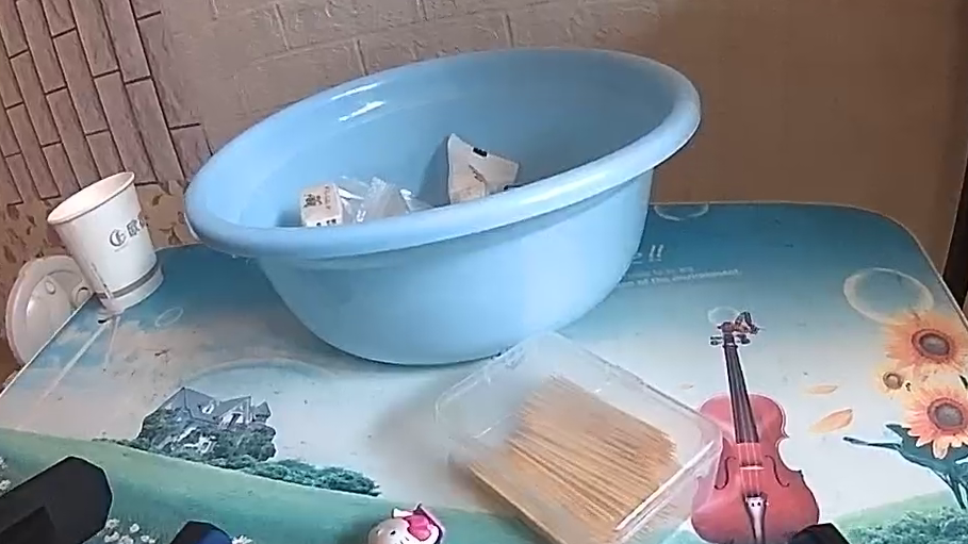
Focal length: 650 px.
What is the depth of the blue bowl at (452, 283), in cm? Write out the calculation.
Physical span ≈ 15.5 cm
Edges: (240, 254), (653, 167)
Apparent span = √((653 − 240)² + (254 − 167)²) = 422 px
Distance = focal length × physical span ÷ apparent span = 650 × 15.5 ÷ 422 = 23.9 cm
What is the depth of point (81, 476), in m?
0.122
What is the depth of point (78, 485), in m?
0.120
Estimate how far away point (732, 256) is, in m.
0.339
